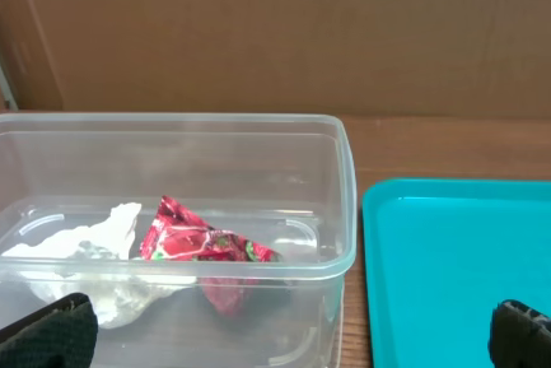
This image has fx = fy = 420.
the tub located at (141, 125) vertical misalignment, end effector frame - 5.1 centimetres down.
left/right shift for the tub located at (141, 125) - 13.3 centimetres to the left.
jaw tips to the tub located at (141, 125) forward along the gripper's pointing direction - 26.9 centimetres.
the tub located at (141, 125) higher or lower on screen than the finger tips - Higher.
